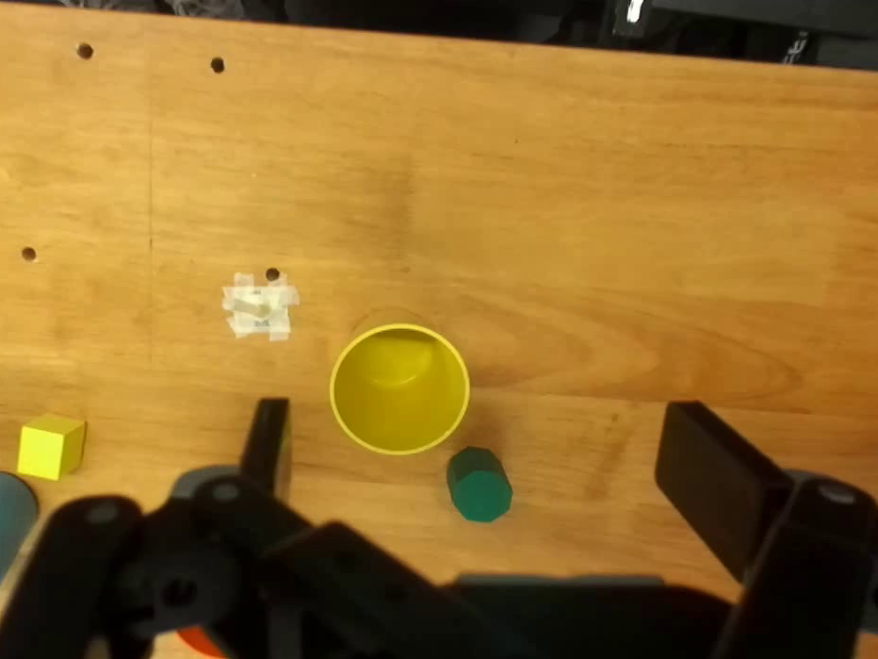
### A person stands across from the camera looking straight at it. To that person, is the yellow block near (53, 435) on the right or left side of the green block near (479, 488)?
right

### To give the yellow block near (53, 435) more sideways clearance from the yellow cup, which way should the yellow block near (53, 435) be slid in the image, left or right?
left

